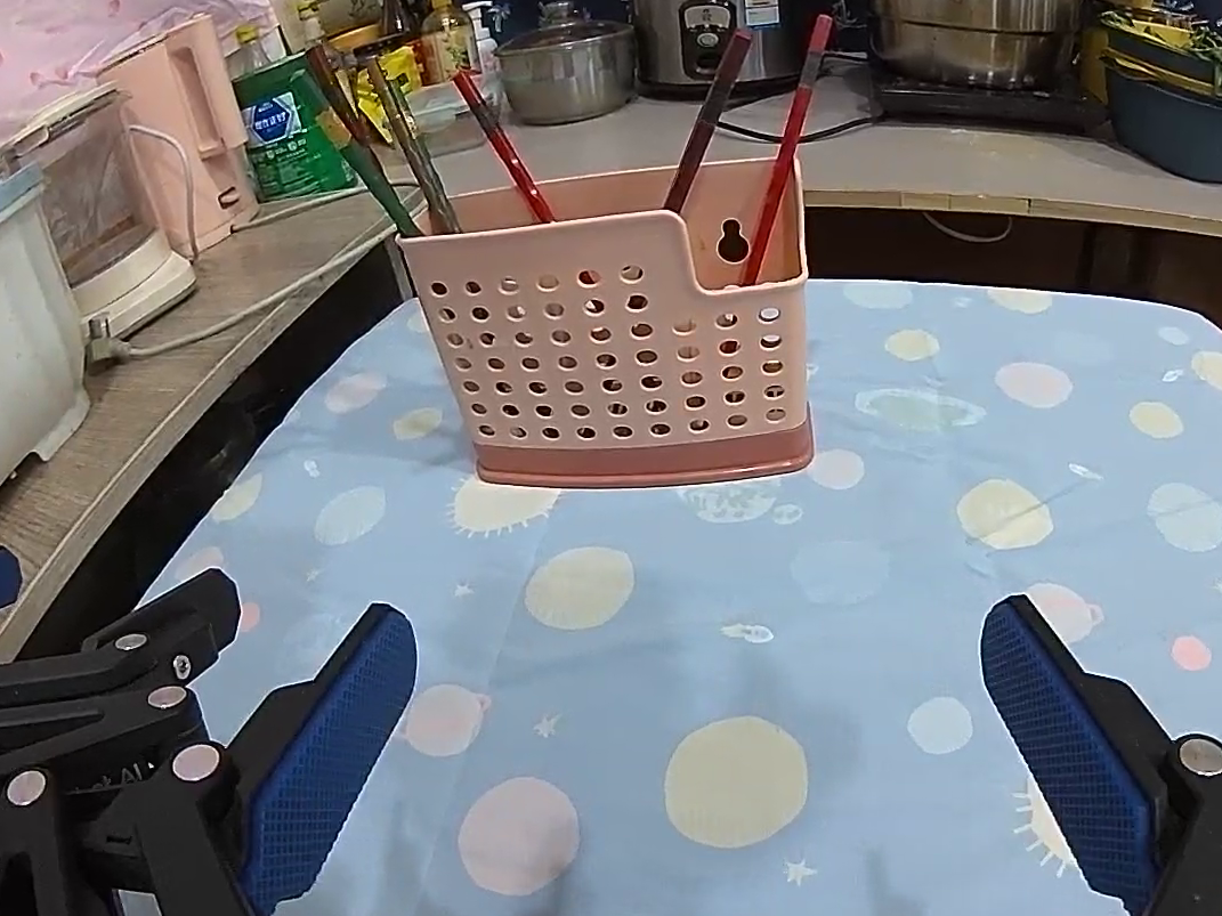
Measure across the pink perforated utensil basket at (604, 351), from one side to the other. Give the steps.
Actual size ≈ 16.0 cm
Edge pixels: (597, 174), (625, 486)
Size in the image = √((625 − 597)² + (486 − 174)²) = 313 px
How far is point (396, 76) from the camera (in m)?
0.89
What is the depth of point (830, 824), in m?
0.22
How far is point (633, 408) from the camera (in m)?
0.34
